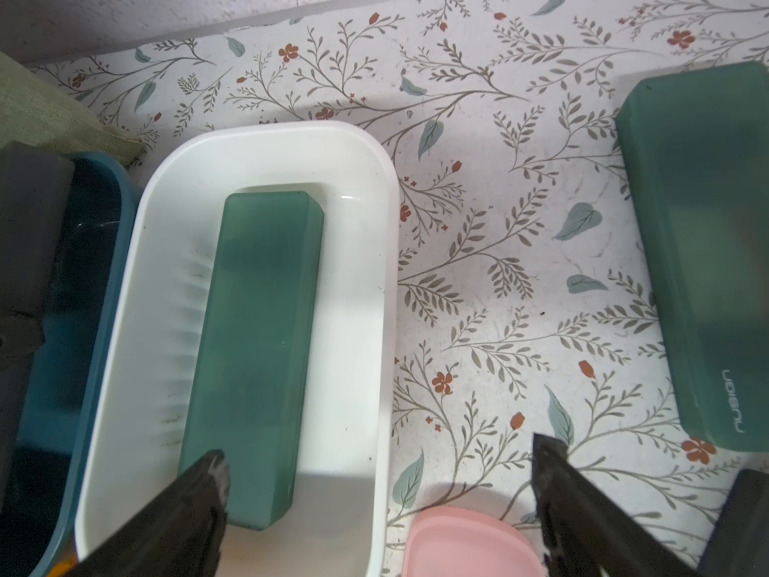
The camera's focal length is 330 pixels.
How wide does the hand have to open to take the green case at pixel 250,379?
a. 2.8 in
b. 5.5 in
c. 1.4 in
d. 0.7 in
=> a
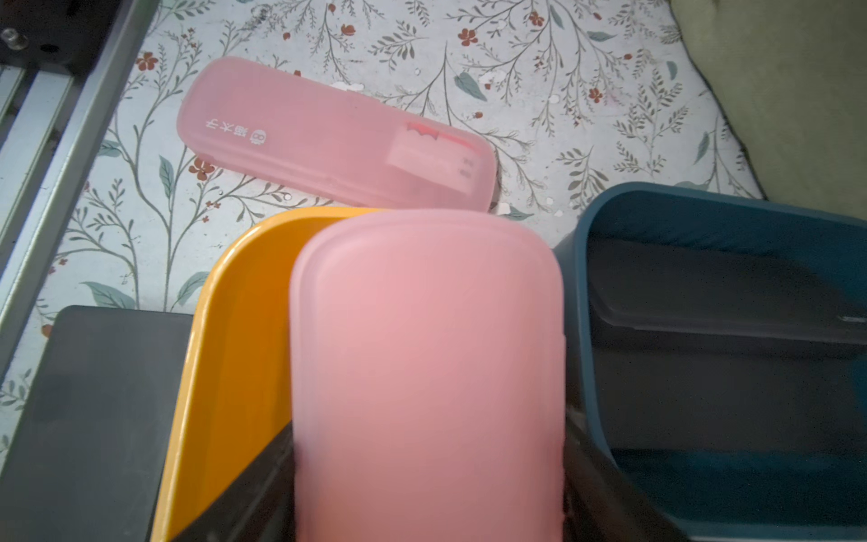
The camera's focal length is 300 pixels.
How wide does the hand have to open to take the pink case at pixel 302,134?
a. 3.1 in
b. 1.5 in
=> a
